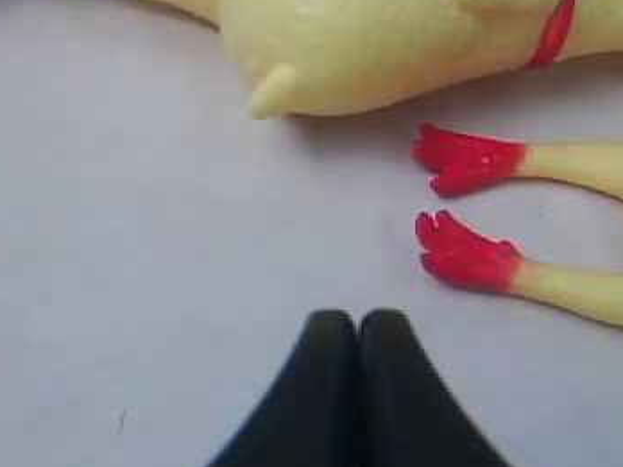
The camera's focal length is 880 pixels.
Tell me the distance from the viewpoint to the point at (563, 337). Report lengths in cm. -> 31.9 centimetres
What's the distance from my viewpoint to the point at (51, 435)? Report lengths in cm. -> 26.4 centimetres
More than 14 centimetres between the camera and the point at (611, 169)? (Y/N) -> Y
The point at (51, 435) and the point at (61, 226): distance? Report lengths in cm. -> 6.6 centimetres
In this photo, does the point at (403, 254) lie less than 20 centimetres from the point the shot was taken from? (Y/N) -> N
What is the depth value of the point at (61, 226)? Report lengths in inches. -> 11.5 inches
